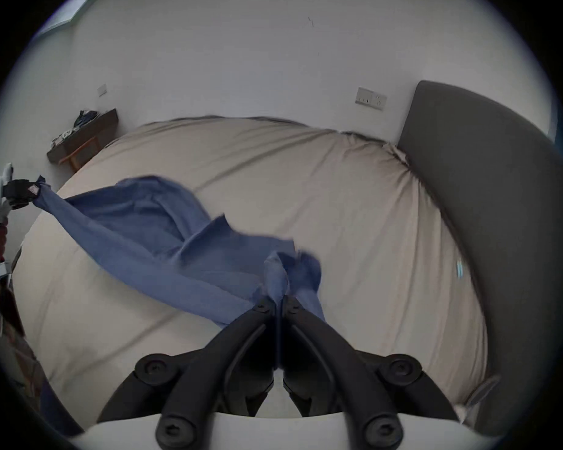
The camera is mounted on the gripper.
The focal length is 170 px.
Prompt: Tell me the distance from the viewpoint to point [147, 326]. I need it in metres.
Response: Depth: 0.193 metres.

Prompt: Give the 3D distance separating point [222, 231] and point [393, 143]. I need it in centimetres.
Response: ~113.4 centimetres

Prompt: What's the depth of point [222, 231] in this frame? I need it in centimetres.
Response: 30.3 centimetres from the camera.

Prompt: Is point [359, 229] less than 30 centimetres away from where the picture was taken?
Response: No

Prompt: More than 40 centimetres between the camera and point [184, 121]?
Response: Yes

